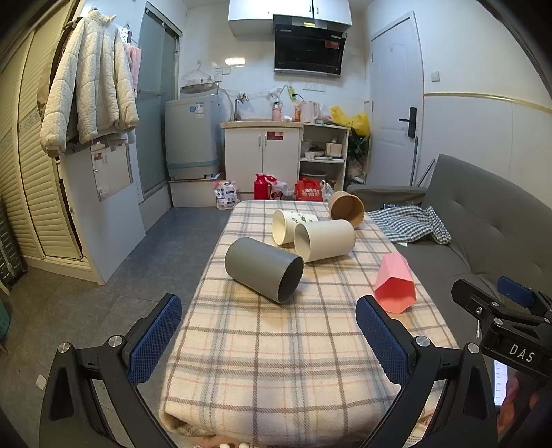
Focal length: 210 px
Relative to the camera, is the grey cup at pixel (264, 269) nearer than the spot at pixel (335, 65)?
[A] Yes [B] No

[A] Yes

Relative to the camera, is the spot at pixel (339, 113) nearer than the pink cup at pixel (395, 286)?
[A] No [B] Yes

[A] No

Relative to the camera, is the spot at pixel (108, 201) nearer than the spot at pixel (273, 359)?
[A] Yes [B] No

[B] No

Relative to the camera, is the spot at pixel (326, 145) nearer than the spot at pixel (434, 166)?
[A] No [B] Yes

[A] No

